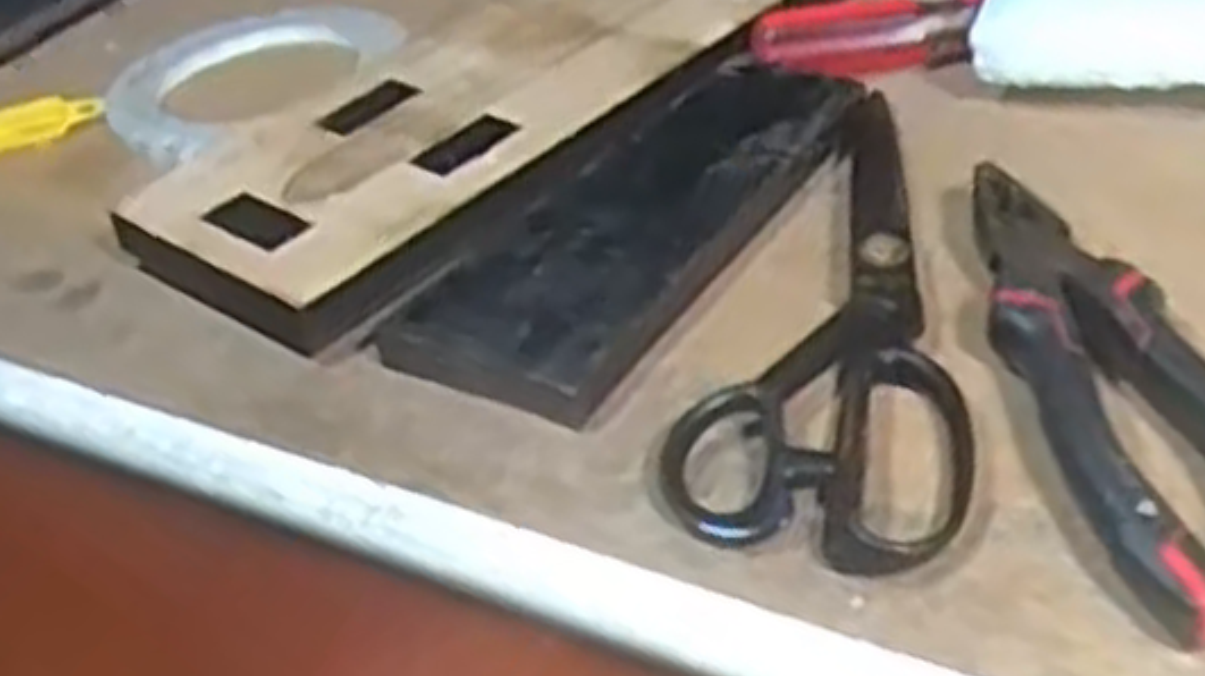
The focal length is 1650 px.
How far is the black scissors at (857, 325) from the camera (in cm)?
51.0
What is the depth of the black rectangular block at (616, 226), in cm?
56.0
